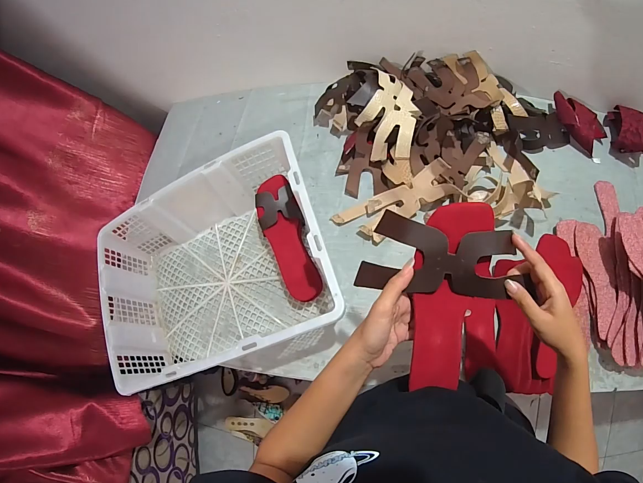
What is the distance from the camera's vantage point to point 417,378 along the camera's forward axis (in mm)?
350

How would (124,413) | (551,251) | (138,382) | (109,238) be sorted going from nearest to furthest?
(551,251) → (138,382) → (109,238) → (124,413)

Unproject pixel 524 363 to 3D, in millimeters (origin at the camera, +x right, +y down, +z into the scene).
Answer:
(338, 206, 476)

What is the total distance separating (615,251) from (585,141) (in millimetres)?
255

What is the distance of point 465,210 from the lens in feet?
1.059

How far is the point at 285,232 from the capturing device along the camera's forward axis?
64.2 centimetres

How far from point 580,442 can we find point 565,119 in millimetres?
636

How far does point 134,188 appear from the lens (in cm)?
86.7

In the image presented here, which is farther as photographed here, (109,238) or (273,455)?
(109,238)

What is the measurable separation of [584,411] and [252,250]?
0.652 metres

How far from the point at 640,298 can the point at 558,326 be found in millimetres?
391

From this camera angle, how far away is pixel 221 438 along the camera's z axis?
128.4 cm

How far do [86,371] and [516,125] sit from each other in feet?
4.690

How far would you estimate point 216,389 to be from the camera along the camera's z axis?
54.54 inches

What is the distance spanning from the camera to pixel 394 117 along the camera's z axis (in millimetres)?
613

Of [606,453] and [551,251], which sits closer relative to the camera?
[551,251]

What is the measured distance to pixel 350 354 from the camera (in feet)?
1.087

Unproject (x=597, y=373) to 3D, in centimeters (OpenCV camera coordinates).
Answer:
(52.6, 25.4, 46.6)

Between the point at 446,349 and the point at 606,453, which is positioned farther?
the point at 606,453

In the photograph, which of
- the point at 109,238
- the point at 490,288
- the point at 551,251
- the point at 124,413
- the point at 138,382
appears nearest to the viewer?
the point at 490,288

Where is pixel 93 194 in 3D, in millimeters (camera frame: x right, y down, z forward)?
(-638, -141, 782)

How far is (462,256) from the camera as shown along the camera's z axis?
32.3cm

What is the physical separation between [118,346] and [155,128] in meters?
0.634
